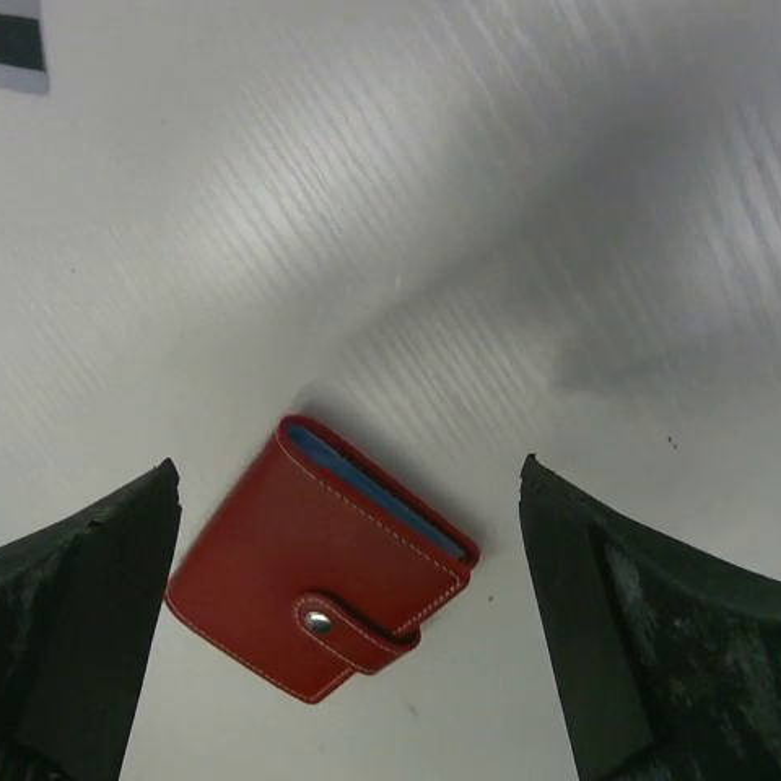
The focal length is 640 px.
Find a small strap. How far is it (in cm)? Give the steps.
Pixel: (334, 627)
Edges: (294, 615), (400, 655)
Size in the image = sqrt((400 - 294)^2 + (655 - 615)^2) = 113 px
Actual size ≈ 3.9 cm
Depth = focal length * actual size / size in the image = 640 * 3.9 / 113 = 22.1 cm
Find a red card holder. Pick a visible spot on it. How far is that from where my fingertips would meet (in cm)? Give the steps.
Where the fingertips would meet: at (347, 478), depth ≈ 14.9 cm
Red card holder: at (309, 581), depth ≈ 21.4 cm
Ahead = object depth - fingertip depth = 21.4 - 14.9 = 6.5 cm
Right of the fingertips ≈ -1.5 cm
Down from the fingertips ≈ 4.3 cm
Total distance = sqrt(ahead^2 + right^2 + down^2) = sqrt(6.5^2 + (-1.5)^2 + 4.3^2) = 7.9 cm
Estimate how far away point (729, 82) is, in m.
0.127
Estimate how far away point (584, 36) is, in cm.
13.1
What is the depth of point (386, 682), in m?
0.252
